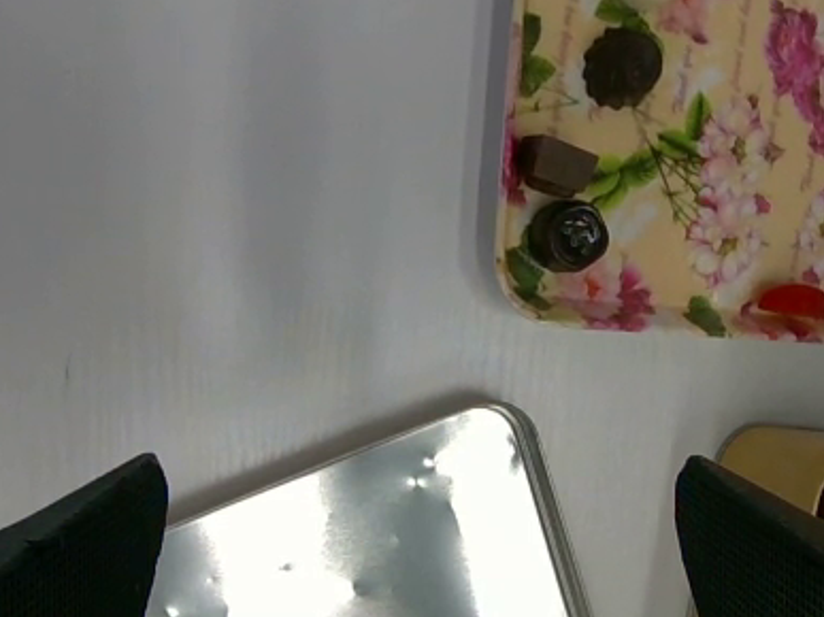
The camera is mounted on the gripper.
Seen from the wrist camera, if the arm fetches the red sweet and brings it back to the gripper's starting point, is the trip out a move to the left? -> no
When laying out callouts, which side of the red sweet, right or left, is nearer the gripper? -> left
